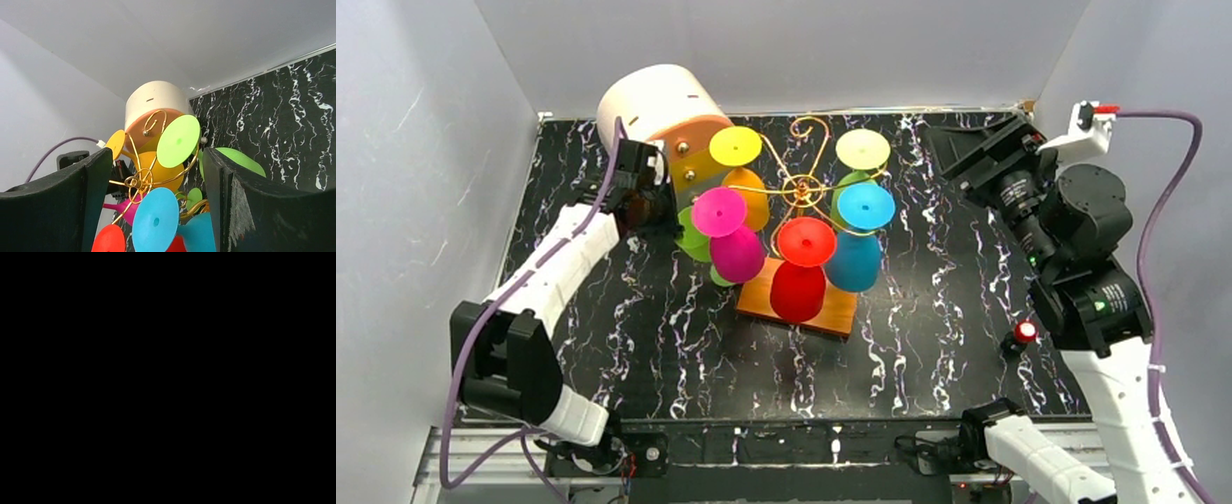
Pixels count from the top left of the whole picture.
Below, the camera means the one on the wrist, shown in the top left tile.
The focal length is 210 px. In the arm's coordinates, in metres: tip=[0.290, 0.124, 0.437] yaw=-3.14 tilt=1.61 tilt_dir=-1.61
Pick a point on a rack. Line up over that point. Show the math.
Rack: at (137, 181)
Spot straight below the gripper: (323, 246)
Offset right in the picture ~ -0.143 m
Offset up in the picture ~ 0.066 m
Picture right, in the arm's axes = (cos(yaw), sin(yaw)) = (cos(-3.14), sin(-3.14)) = (-1.000, -0.002)
Picture up, in the arm's axes = (-sin(yaw), cos(yaw)) = (0.002, -1.000)
Move = offset right * picture right + offset up * picture up = -0.143 * (-1.000, -0.002) + 0.066 * (0.002, -1.000) = (0.143, -0.066) m
Goal = tip + move = (0.290, 0.124) + (0.143, -0.066) = (0.433, 0.058) m
Distance to move = sqrt(0.143**2 + (-0.066)**2) = 0.157 m
Lined up before the move (within 0.02 m)? 0.157 >= 0.02, so no
